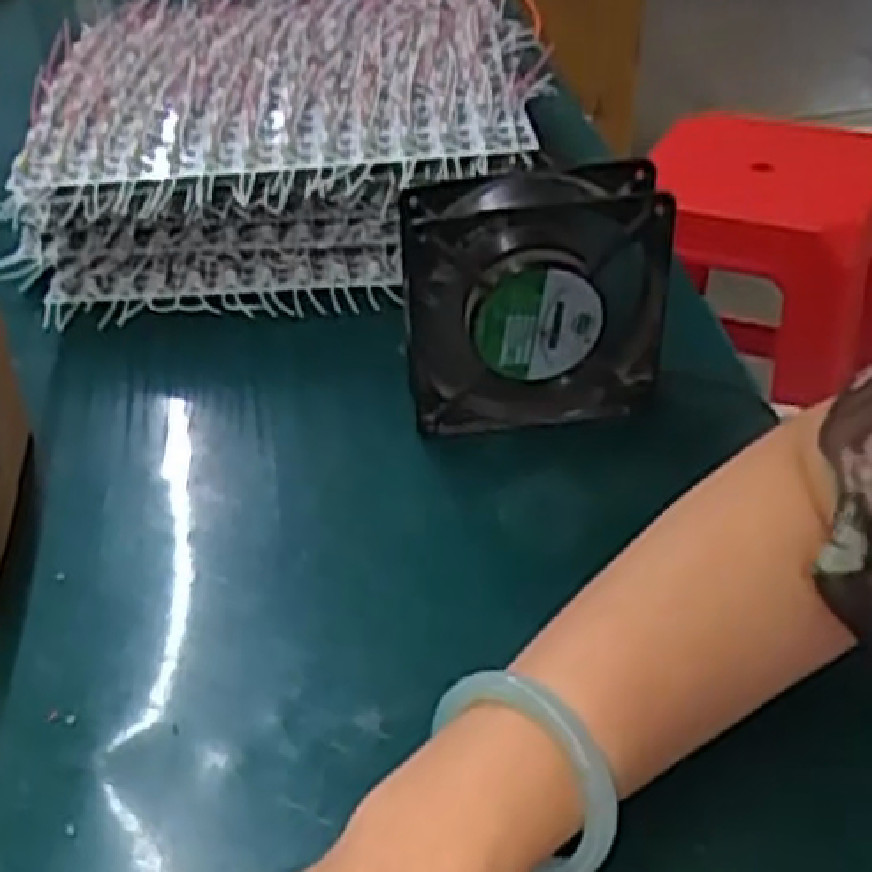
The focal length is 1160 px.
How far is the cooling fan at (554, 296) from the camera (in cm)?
56.1
